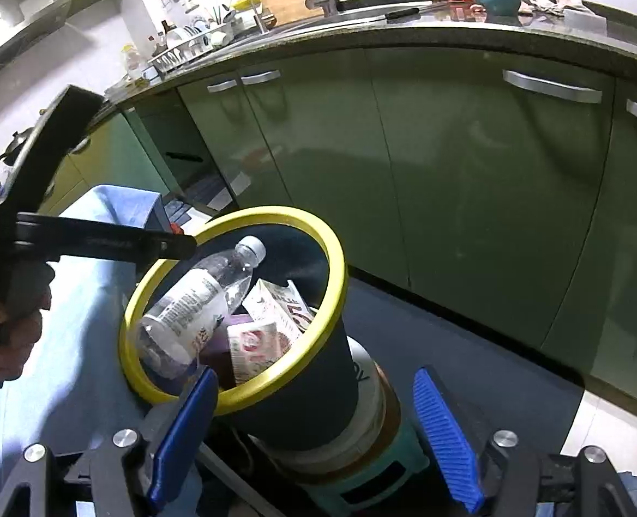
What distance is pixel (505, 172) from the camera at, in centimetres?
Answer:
~48.0 cm
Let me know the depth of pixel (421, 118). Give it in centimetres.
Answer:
~52.6 cm
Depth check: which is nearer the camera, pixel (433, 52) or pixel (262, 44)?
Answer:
pixel (433, 52)
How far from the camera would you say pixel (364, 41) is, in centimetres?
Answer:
~48.0 cm
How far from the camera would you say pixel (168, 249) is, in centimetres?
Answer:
~20.6 cm
